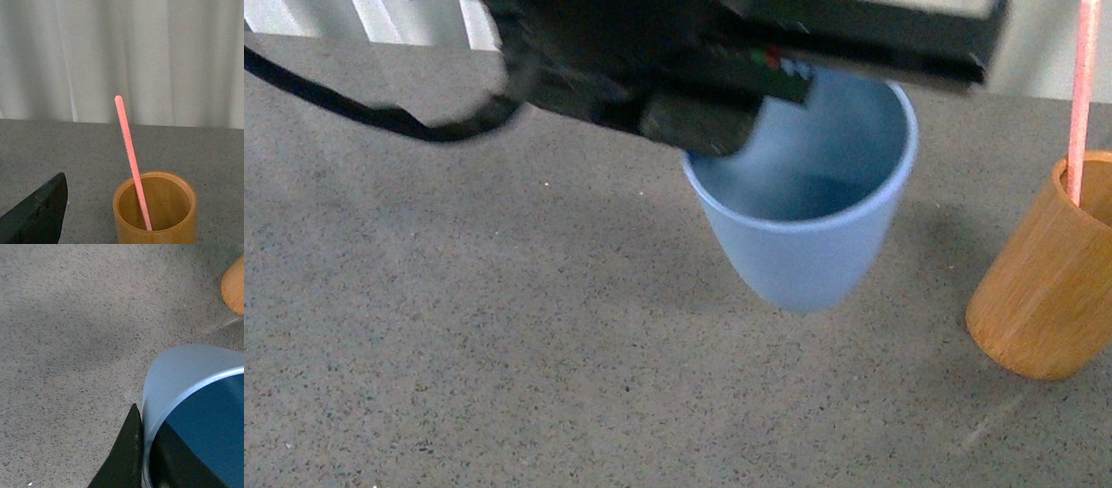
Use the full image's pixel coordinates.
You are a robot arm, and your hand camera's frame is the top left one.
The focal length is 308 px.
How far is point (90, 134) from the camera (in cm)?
61.8
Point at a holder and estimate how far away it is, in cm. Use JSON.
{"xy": [155, 240], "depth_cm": 25.9}
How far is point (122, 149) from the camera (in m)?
0.57
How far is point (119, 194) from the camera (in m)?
0.30
